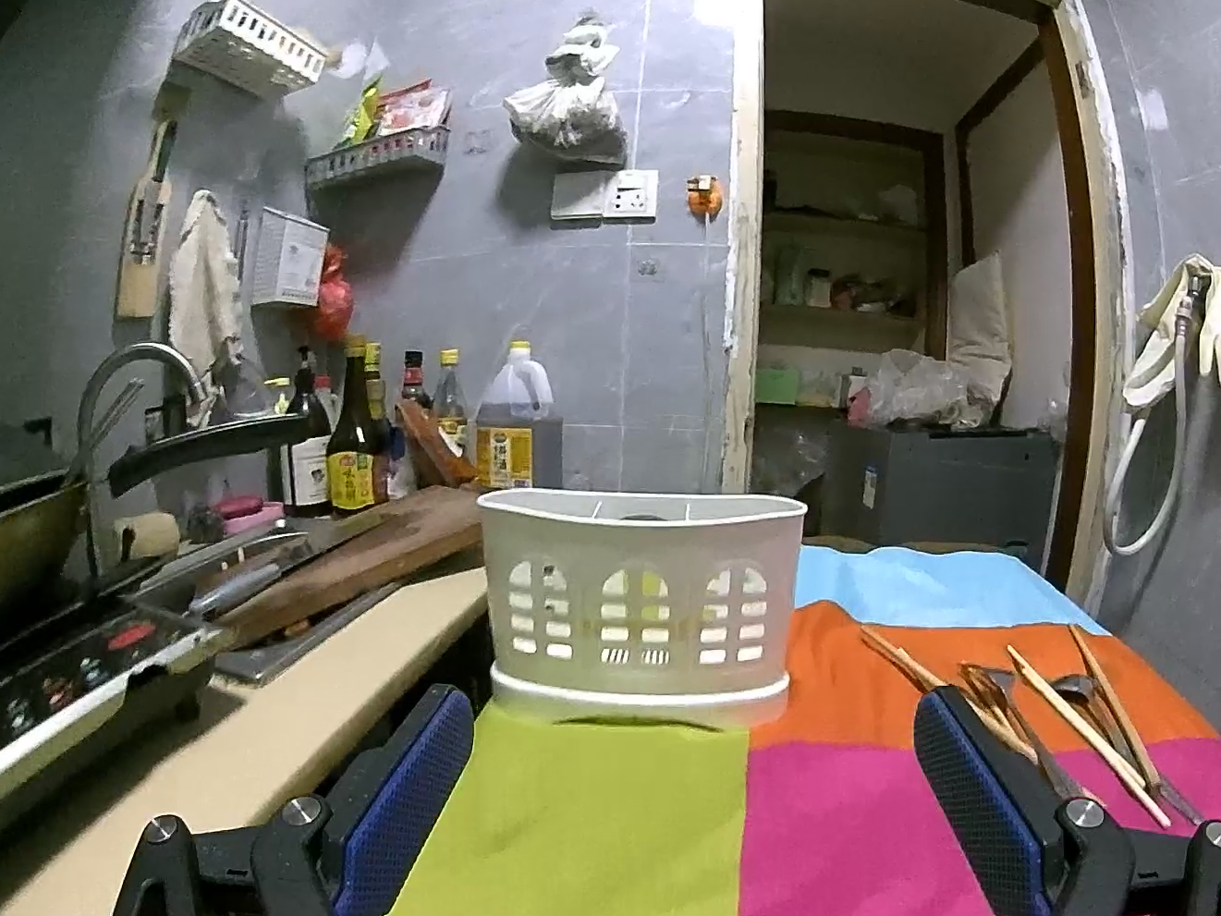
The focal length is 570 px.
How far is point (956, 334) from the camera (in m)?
1.748
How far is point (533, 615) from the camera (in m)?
0.309
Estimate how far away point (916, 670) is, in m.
0.362
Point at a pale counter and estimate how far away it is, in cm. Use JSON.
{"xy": [251, 751], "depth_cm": 23.0}
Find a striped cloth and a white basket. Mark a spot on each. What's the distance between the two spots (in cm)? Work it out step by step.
Striped cloth: at (593, 881), depth ≈ 19.6 cm
White basket: at (641, 599), depth ≈ 30.0 cm
Difference across the image ≈ 10.6 cm
Depth difference = 30.0 - 19.6 = 10.4 cm
Distance = √(difference across the image² + depth difference²) = √(10.6² + 10.4²) = 14.8 cm
